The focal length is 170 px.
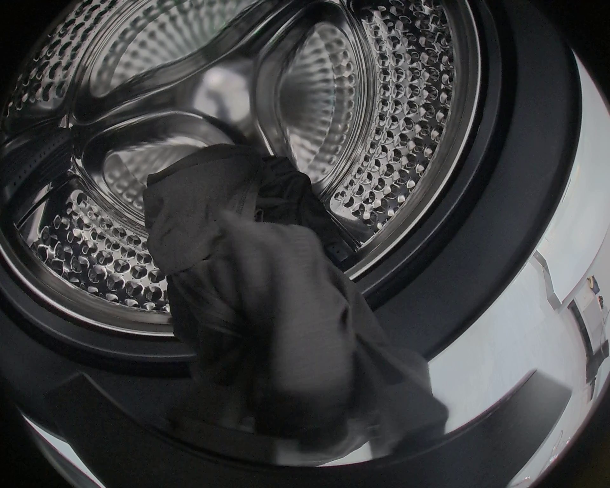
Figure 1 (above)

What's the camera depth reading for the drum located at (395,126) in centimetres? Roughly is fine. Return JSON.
{"answer_cm": 21}
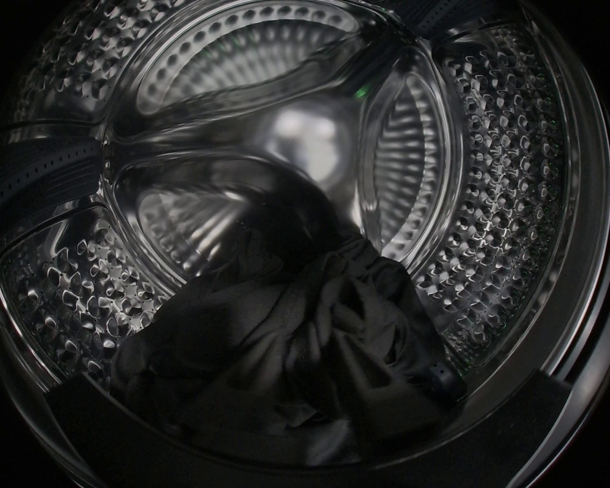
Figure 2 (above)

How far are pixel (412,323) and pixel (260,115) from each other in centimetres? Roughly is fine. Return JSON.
{"answer_cm": 22}
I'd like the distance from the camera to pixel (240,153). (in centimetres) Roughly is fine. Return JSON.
{"answer_cm": 13}
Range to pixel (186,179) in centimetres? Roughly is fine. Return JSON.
{"answer_cm": 14}
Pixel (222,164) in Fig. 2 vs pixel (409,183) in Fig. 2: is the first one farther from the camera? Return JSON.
{"answer": false}
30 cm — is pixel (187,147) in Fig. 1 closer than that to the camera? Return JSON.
{"answer": true}
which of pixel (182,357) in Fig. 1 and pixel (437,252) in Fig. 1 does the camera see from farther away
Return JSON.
{"answer": "pixel (437,252) in Fig. 1"}
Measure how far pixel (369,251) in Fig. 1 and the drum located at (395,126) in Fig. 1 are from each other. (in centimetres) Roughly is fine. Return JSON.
{"answer_cm": 23}
